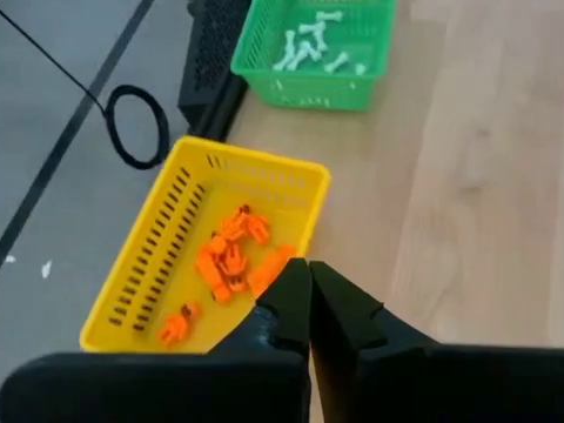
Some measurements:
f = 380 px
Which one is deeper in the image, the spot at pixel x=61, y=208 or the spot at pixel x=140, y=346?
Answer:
the spot at pixel x=61, y=208
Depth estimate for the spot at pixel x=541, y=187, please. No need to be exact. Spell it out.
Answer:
twenty-seven centimetres
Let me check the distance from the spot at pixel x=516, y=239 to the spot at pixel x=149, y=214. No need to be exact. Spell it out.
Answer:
twenty-four centimetres
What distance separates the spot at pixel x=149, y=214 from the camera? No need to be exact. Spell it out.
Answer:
twenty-five centimetres
